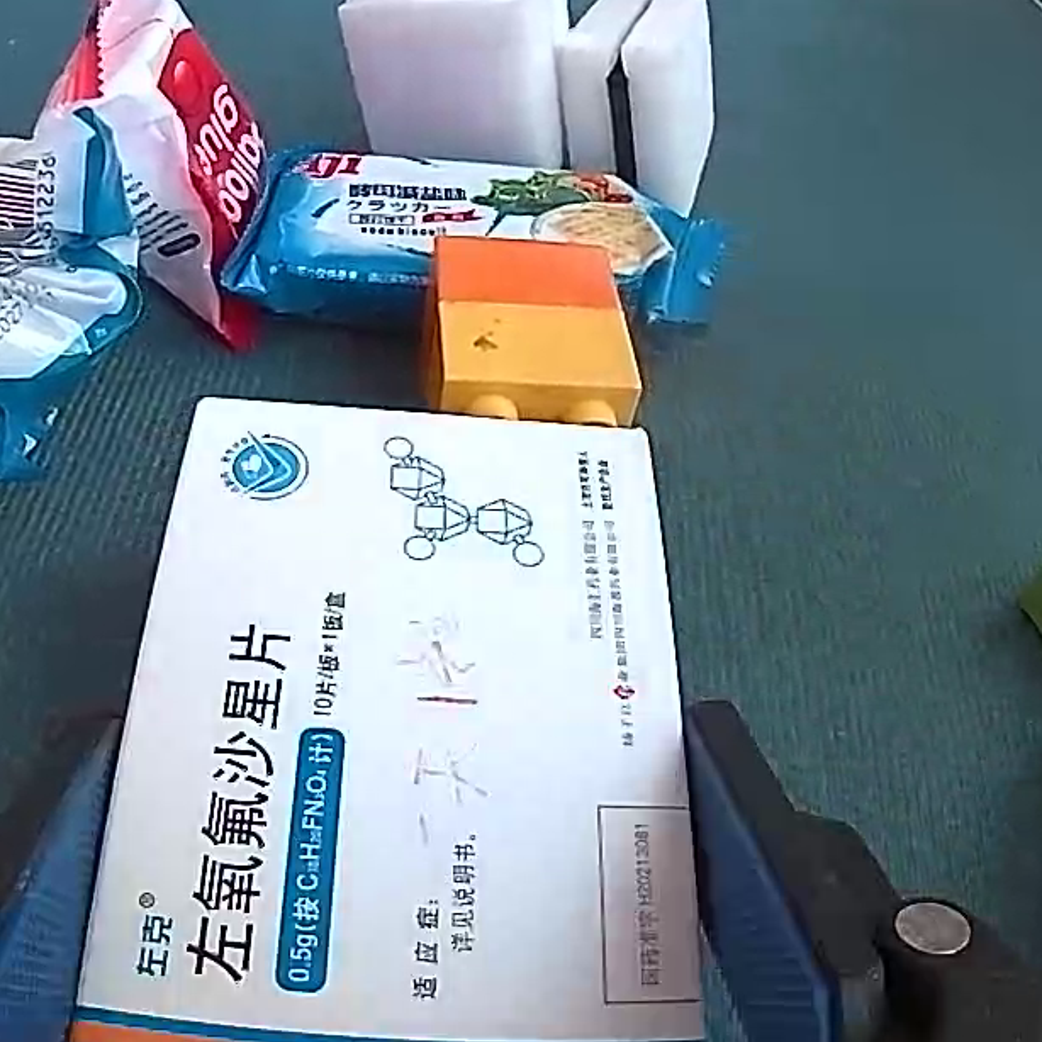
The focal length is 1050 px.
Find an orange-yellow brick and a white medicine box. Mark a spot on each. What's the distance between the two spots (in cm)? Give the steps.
Orange-yellow brick: pixel (533, 336), depth: about 16.7 cm
White medicine box: pixel (406, 701), depth: about 11.4 cm
Gap in the image plane: about 5.0 cm
Depth gap = 16.7 - 11.4 = 5.3 cm
Straight-line distance = sqrt(gap in the image plane^2 + depth gap^2) = sqrt(5.0^2 + 5.3^2) = 7.3 cm
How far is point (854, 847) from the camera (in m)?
0.087
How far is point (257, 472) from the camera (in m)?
0.135
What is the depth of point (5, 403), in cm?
16.8
